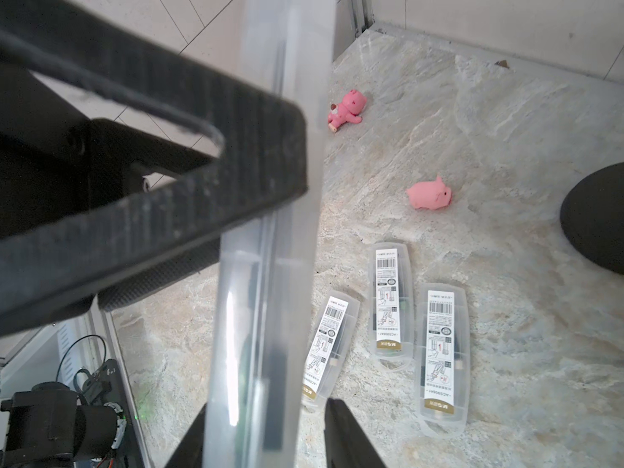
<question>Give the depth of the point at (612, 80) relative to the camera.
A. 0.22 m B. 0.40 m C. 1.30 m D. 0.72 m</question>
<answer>B</answer>
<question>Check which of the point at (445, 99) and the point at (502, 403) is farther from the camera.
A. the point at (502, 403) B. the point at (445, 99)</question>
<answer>B</answer>
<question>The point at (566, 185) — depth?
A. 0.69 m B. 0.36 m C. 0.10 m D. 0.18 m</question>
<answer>B</answer>
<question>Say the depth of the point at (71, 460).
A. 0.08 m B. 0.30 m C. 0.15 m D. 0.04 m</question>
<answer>B</answer>
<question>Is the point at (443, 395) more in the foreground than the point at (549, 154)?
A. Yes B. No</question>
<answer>A</answer>
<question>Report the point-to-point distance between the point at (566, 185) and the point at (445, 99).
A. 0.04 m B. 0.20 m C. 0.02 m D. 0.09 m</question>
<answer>B</answer>
